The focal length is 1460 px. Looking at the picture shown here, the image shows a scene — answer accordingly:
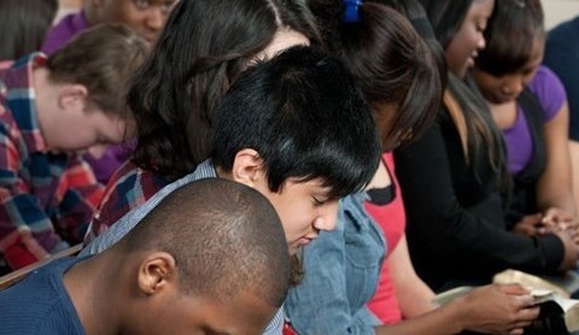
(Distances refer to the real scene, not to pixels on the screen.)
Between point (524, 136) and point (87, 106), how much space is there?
1189 millimetres

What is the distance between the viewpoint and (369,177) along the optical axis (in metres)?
2.26

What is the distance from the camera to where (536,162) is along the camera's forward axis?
3962 millimetres

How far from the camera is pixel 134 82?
262cm

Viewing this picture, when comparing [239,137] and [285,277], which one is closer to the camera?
[285,277]

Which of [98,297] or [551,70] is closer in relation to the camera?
[98,297]

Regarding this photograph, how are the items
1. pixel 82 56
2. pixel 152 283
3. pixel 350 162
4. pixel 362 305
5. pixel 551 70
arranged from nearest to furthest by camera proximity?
pixel 152 283, pixel 350 162, pixel 362 305, pixel 82 56, pixel 551 70

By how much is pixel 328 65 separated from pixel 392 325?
0.72 meters

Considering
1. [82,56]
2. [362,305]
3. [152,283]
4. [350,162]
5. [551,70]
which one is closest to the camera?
[152,283]

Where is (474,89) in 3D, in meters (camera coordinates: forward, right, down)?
(3.55, 0.45, -0.19)

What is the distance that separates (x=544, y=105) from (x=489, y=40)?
425mm

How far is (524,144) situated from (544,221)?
0.24 m

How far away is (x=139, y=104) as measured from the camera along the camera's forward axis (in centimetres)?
256

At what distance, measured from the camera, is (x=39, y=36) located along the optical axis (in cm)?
430

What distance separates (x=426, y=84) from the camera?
273 centimetres

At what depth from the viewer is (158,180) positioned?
2500 millimetres

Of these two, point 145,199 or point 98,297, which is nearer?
point 98,297

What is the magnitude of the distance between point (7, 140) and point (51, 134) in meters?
0.14

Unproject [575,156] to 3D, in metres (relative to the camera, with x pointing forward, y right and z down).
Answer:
(4.19, 0.82, -0.03)

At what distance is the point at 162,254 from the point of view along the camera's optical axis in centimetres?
179

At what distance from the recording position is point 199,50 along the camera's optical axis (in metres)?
2.52

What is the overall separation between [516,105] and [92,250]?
1.98 metres

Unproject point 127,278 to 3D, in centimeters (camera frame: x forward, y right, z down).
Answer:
(182, -20, 14)
